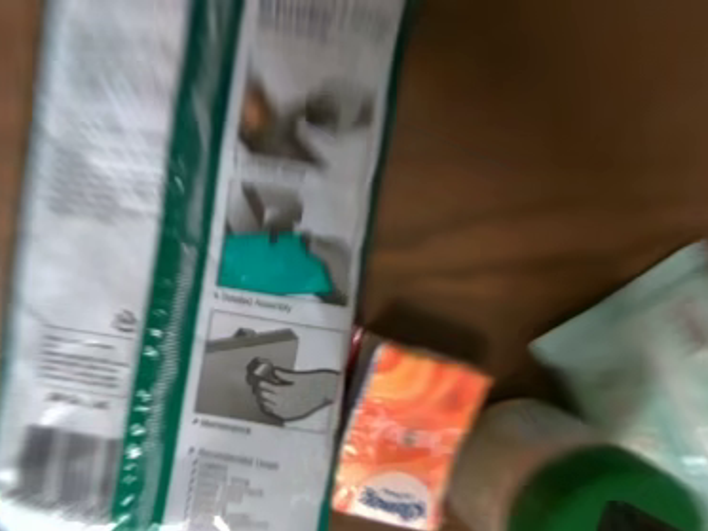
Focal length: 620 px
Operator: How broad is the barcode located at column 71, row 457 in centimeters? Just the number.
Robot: 3.7
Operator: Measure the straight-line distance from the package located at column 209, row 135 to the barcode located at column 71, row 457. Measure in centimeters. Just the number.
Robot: 13.1
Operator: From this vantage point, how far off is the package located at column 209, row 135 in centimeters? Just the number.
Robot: 22.6
